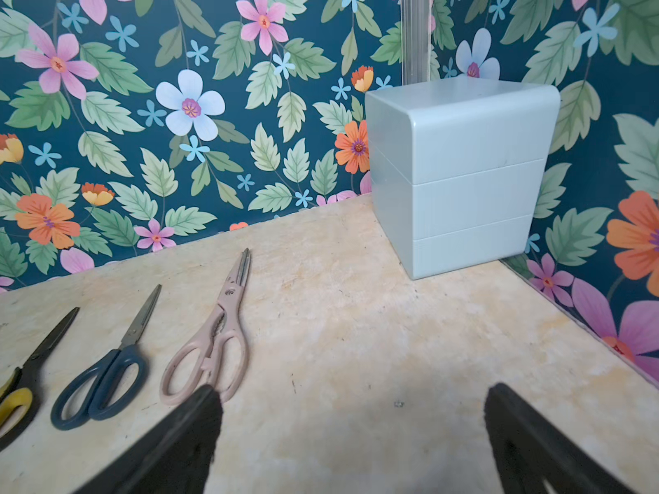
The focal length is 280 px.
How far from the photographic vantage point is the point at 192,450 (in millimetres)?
83

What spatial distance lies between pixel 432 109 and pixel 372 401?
0.745ft

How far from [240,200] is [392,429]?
0.38m

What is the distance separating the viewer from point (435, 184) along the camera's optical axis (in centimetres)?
25.8

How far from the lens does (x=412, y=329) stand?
0.26 meters

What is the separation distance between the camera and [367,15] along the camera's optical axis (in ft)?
1.34

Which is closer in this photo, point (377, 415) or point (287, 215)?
point (377, 415)

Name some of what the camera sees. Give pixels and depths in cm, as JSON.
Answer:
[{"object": "pale grey-blue cube", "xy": [458, 180], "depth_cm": 25.8}]

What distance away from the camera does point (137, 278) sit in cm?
40.8

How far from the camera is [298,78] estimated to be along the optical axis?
41.8cm

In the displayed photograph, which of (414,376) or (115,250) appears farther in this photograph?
(115,250)

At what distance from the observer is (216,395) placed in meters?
0.10

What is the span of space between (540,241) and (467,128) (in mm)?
155

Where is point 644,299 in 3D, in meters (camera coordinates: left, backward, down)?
(-0.254, -0.216, 0.040)

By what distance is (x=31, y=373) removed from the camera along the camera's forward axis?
289 mm

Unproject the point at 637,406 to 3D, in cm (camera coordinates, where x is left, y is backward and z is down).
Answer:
(-20.7, -18.1, 10.0)

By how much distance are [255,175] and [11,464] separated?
37.6 centimetres

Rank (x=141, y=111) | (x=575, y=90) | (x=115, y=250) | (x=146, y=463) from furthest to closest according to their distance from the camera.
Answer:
(x=115, y=250) → (x=141, y=111) → (x=575, y=90) → (x=146, y=463)
